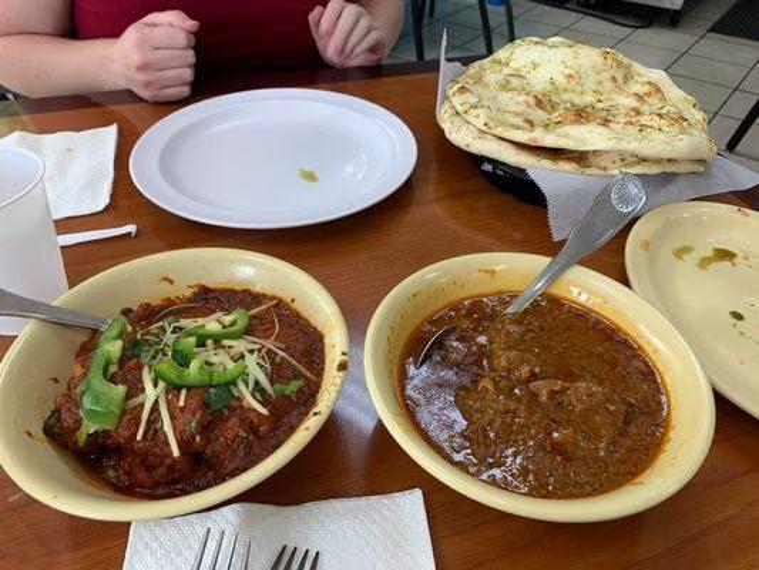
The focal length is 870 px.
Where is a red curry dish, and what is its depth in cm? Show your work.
Position in the image: (190, 389)
Endpoints: (56, 441), (321, 338)
Span in pixels = sqrt((321 - 56)**2 + (441 - 338)**2) = 284 px
Physical span ~ 14.0 cm
Distance from the camera = focal length * physical span / span in pixels = 870 * 14.0 / 284 = 42.9 cm
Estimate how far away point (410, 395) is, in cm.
44.7
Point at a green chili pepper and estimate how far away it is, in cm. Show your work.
Position in the image: (98, 385)
Endpoints: (83, 443), (116, 318)
Span in pixels = sqrt((116 - 83)**2 + (443 - 318)**2) = 129 px
Physical span ~ 6.2 cm
Distance from the camera = focal length * physical span / span in pixels = 870 * 6.2 / 129 = 41.8 cm
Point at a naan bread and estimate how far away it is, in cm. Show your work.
Position in the image: (581, 100)
Endpoints: (453, 80), (704, 126)
Span in pixels = sqrt((704 - 453)**2 + (126 - 80)**2) = 255 px
Physical span ~ 19.5 cm
Distance from the camera = focal length * physical span / span in pixels = 870 * 19.5 / 255 = 66.5 cm
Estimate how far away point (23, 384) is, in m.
0.430
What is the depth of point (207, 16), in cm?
80.4
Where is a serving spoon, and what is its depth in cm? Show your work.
Position in the image: (576, 244)
Endpoints: (416, 366), (641, 187)
Span in pixels = sqrt((641 - 416)**2 + (366 - 187)**2) = 288 px
Physical span ~ 17.9 cm
Distance from the camera = focal length * physical span / span in pixels = 870 * 17.9 / 288 = 54.1 cm
